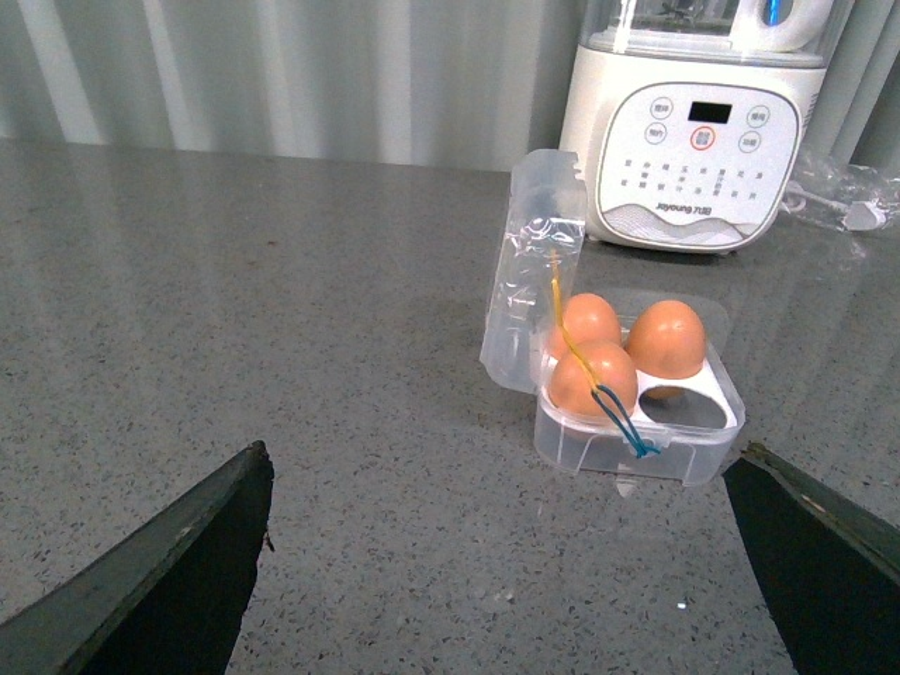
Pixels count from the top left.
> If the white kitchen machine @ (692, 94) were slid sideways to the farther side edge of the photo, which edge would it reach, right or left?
Left.
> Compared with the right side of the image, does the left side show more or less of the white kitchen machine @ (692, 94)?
Less.
